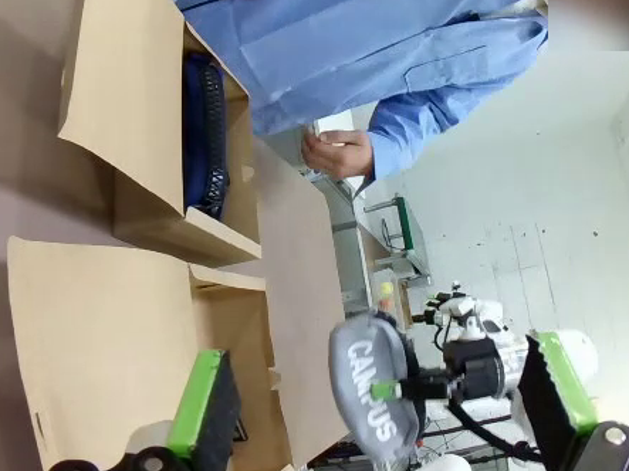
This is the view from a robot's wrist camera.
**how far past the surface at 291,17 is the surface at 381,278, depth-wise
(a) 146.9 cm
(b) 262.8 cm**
a

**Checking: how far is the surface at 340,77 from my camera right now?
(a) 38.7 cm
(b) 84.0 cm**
b

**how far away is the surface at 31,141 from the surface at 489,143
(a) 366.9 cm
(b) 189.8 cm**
a

